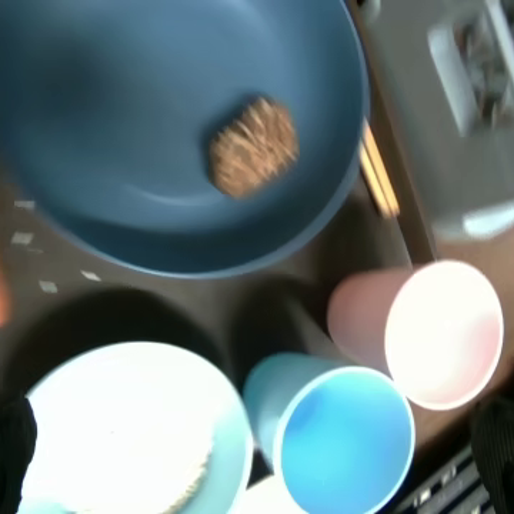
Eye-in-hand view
In the gripper's camera frame: up or down to point at the blue plate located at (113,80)?
=> up
Where is the blue plate left-right relative to the gripper fingers, and how far?
=> left: 8.2 cm
if the hand moves 52 cm straight ahead, does it still fall short of the blue plate
=> no
